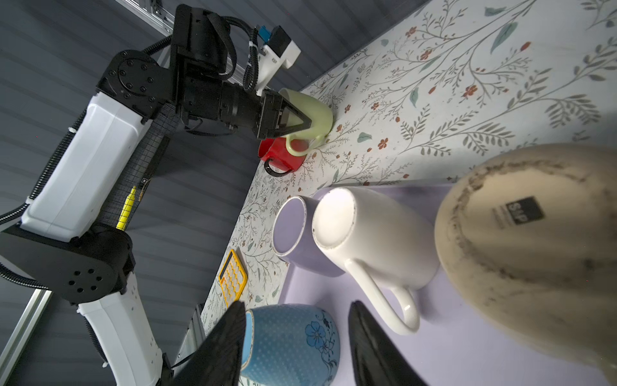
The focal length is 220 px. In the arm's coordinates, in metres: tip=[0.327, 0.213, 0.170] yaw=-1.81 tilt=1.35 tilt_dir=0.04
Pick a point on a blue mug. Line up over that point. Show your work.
Blue mug: pixel (292, 342)
Spot straight below the gripper: (451, 349)
Offset right in the image ≈ -0.126 m
Offset up in the image ≈ 0.015 m
Image right, in the arm's axes = (cos(yaw), sin(yaw)) = (cos(-1.81), sin(-1.81)) = (-0.237, -0.972)
Image up, in the arm's axes = (-sin(yaw), cos(yaw)) = (0.972, -0.237)
Move = offset right * image right + offset up * image up = -0.126 * (-0.237, -0.972) + 0.015 * (0.972, -0.237) = (0.044, 0.119) m
New position = tip + move = (0.327, 0.213) + (0.044, 0.119) = (0.371, 0.332) m
Length of the move = sqrt(0.044^2 + 0.119^2) = 0.127 m
Lined up to begin with (within 0.02 m)? 0.127 >= 0.02, so no
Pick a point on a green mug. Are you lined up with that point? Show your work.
Green mug: pixel (309, 105)
Spot straight below the gripper: (451, 349)
Offset right in the image ≈ -0.052 m
Offset up in the image ≈ 0.343 m
Image right, in the arm's axes = (cos(yaw), sin(yaw)) = (cos(-1.81), sin(-1.81)) = (-0.237, -0.972)
Image up, in the arm's axes = (-sin(yaw), cos(yaw)) = (0.972, -0.237)
Move = offset right * image right + offset up * image up = -0.052 * (-0.237, -0.972) + 0.343 * (0.972, -0.237) = (0.346, -0.031) m
New position = tip + move = (0.327, 0.213) + (0.346, -0.031) = (0.673, 0.182) m
Length of the move = sqrt(0.346^2 + (-0.031)^2) = 0.347 m
Lined up (within 0.02 m)? 0.347 >= 0.02, so no
